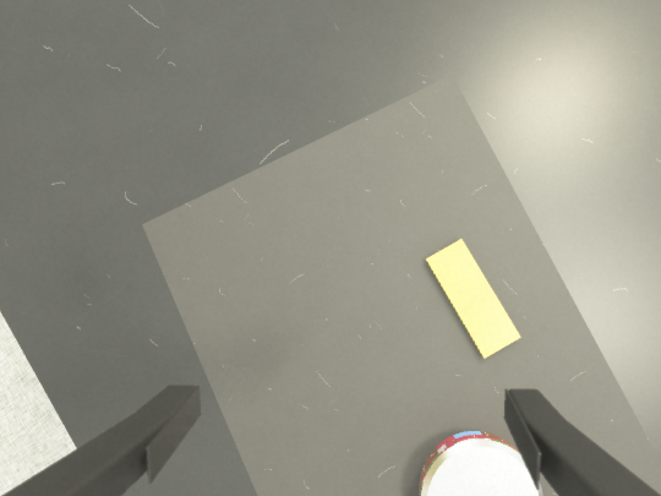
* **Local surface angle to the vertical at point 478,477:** 90 degrees
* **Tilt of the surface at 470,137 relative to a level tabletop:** 0 degrees
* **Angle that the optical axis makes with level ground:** 81 degrees
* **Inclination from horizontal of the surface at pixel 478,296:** 0 degrees
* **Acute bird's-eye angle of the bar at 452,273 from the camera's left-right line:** 61 degrees
